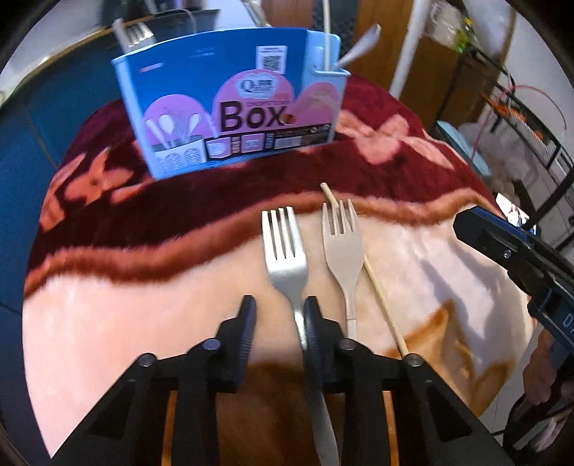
distance camera the spot at (257, 103)
14.0 cm
Is the blue utensil box seen at (233, 104) nearer to the point the photo was taken from than the blanket-covered desk seen at (108, 323)?
no
What's the straight distance from the blanket-covered desk seen at (108, 323) over to the spot at (353, 142)?
26.5 cm
how far away is the beige fork seen at (343, 247) from the camera in this shot
13.7 cm
Tell me which of the metal fork seen at (287, 258) and the spot at (353, 142) is more distant from the lens.
the spot at (353, 142)
